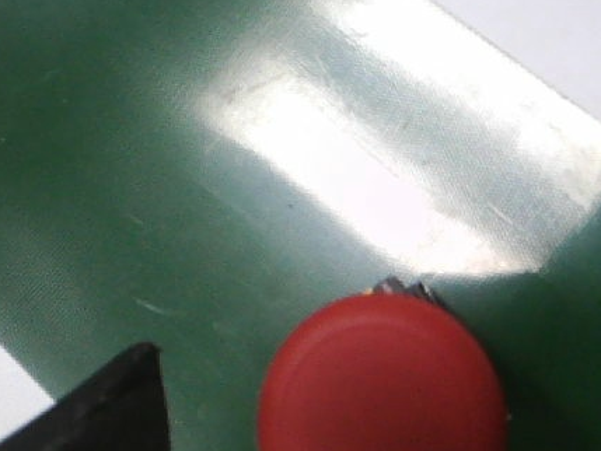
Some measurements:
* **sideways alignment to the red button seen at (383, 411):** Left: 3 millimetres.
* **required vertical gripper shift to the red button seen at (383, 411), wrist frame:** Down: 5 millimetres.
